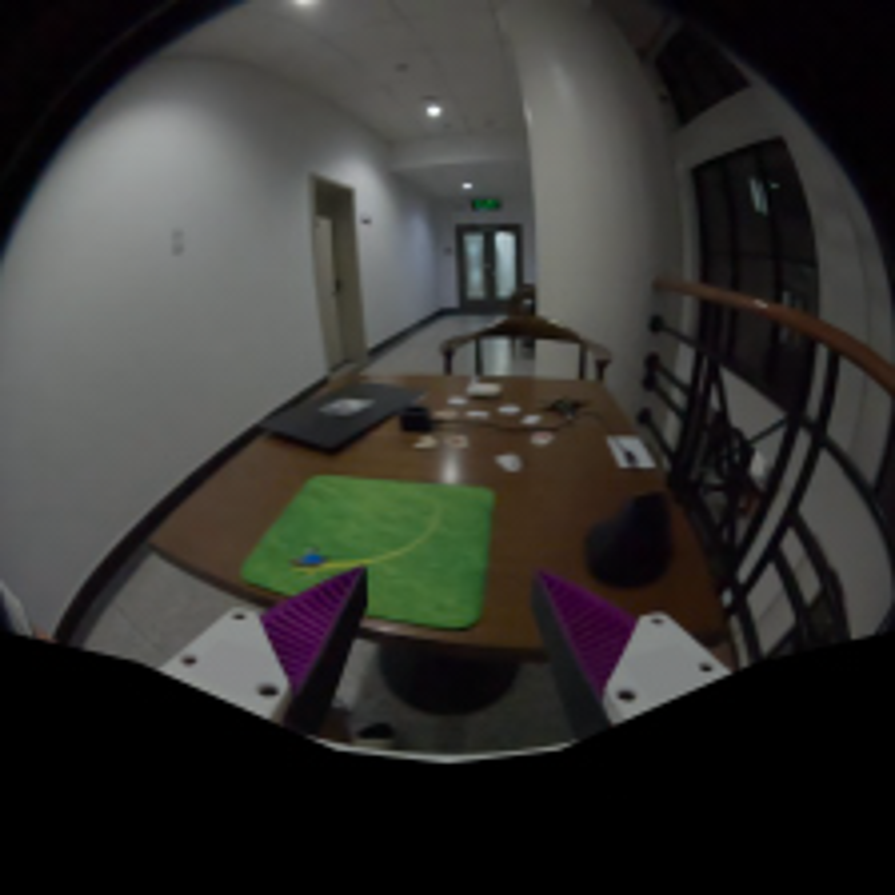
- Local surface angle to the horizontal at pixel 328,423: 1°
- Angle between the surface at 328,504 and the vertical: 89°
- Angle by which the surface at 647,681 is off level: 25°
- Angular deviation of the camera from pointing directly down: 61°
